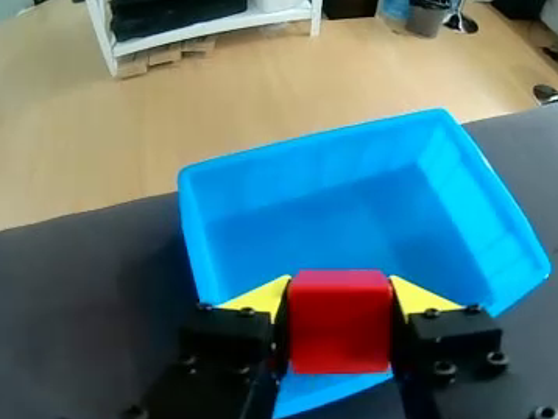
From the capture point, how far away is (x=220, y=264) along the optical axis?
0.833 ft

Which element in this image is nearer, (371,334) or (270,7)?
(371,334)

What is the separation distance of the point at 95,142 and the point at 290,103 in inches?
34.52

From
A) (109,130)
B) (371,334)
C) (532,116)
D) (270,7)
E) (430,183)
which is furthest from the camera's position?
(270,7)

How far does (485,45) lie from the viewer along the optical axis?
160.0 cm

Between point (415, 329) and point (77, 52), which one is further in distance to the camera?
point (77, 52)

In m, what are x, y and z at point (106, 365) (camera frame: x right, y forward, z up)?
(-0.147, 0.224, -0.133)

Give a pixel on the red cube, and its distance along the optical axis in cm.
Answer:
(342, 324), 10.0 cm

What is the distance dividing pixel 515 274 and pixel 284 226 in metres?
0.19

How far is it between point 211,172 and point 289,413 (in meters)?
0.16

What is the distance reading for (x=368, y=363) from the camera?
0.10m

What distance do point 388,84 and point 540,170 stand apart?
48.61 inches

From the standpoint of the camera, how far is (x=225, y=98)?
1.35 meters

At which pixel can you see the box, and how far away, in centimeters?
(307, 154), 23.7 centimeters

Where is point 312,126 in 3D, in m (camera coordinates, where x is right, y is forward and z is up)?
(0.130, 1.264, 0.326)

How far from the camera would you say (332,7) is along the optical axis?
5.202ft

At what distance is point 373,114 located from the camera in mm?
1296

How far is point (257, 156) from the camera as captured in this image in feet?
0.73

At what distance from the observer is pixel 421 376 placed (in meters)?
0.07
